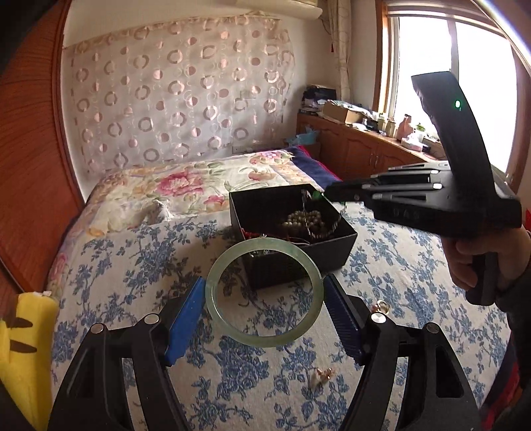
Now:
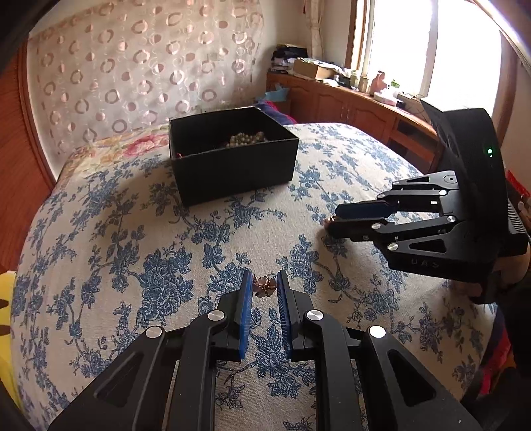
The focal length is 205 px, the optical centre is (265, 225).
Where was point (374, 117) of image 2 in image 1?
[402, 164]
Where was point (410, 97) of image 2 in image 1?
[434, 140]
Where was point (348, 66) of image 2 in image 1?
[376, 109]
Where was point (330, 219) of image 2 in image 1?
[377, 305]
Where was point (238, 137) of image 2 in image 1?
[295, 216]
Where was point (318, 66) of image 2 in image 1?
[347, 110]
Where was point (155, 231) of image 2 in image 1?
[226, 312]
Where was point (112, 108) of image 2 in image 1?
[145, 137]
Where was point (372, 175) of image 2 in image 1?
[409, 252]
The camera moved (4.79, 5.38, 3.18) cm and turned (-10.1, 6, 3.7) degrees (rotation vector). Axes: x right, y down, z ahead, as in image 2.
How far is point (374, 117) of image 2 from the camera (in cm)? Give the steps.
Match in image 1: (402, 164)
Lens distortion: too large to triangulate
Estimated depth ≈ 108.6 cm
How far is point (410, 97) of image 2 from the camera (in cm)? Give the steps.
Match in image 1: (434, 140)
Lens distortion: too large to triangulate
Estimated depth ≈ 105.1 cm
